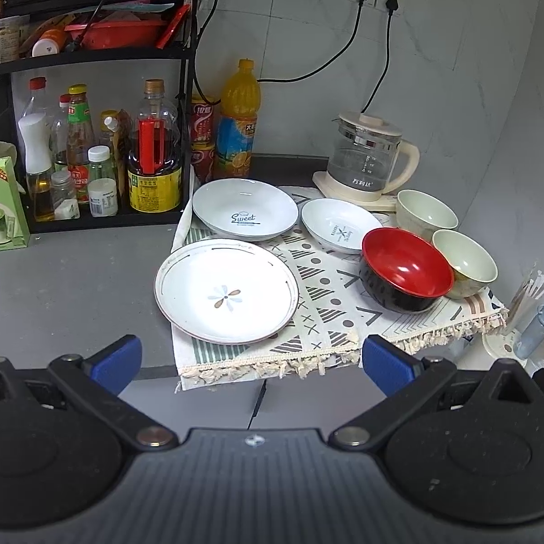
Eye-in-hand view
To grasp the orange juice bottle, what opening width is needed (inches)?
2.8 inches
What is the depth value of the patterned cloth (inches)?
19.2 inches
